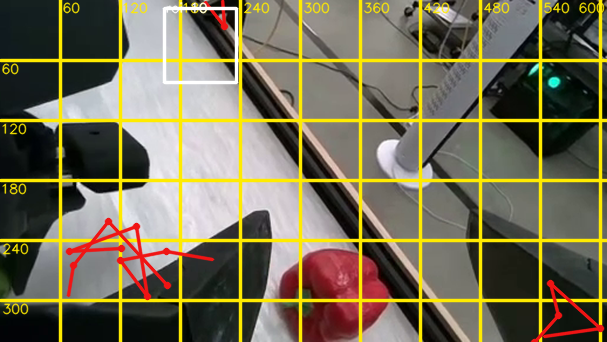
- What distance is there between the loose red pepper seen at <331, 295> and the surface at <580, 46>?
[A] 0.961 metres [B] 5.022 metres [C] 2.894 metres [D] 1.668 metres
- C
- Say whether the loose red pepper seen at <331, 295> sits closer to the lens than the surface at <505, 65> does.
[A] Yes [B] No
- A
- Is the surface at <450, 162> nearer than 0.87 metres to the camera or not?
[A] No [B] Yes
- A
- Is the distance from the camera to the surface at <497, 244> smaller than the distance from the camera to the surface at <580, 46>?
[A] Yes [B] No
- A
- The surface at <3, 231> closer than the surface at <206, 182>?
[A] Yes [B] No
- A
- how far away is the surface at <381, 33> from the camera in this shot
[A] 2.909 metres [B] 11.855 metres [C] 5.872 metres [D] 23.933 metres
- A
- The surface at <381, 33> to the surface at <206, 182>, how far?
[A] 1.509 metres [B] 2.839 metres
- B
